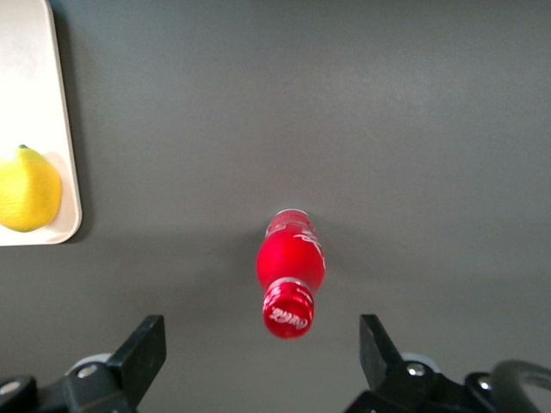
**Checking: how far is the point at (116, 341) from the point at (21, 39)?
1) 10.6 cm
2) 32.6 cm
3) 18.6 cm**
2

**Estimate the distance between the camera and the point at (485, 341).
1) 8.8 cm
2) 17.6 cm
3) 4.4 cm
4) 35.2 cm**
4

**How far is the point at (133, 236) located from the point at (485, 341)?
1) 39.3 cm
2) 24.0 cm**
1

**What distance separates the point at (454, 192) from the point at (187, 378)?
1) 34.9 cm
2) 23.4 cm
3) 52.2 cm**
1

**Depth of the point at (187, 378) from the viewer?
1) 69.8 cm
2) 36.9 cm**
2

**At what distance from the camera does the point at (454, 192) appear?
1) 104.3 cm
2) 33.2 cm
3) 184.8 cm
4) 58.9 cm**
2

**Work out how far the point at (530, 219) is from the camera's viewpoint.
1) 20.3 cm
2) 33.3 cm
3) 12.4 cm**
2

